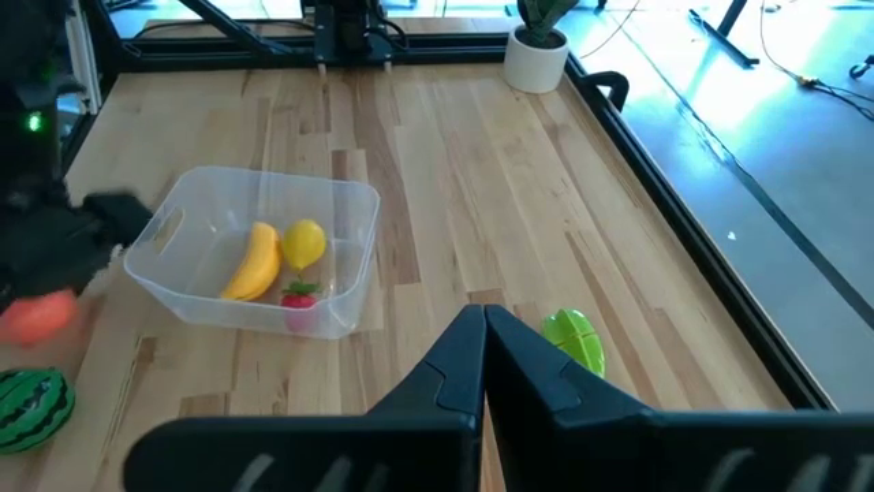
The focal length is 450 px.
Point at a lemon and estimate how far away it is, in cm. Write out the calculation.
Position in the image: (305, 234)
Endpoints: (284, 256), (323, 230)
Size in pixels = √((323 − 284)² + (256 − 230)²) = 47 px
Real size ≈ 4.6 cm
Depth = focal length × real size / size in pixels = 450 × 4.6 / 47 = 44.0 cm
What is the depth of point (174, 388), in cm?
37.5
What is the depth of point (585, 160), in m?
0.622
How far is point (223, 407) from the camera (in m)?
0.369
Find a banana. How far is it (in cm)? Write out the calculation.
Position in the image: (256, 274)
Endpoints: (244, 260), (276, 275)
Size in pixels = √((276 − 244)² + (275 − 260)²) = 35 px
Real size ≈ 3.4 cm
Depth = focal length × real size / size in pixels = 450 × 3.4 / 35 = 43.7 cm
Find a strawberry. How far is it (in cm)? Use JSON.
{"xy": [295, 319], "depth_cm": 38.6}
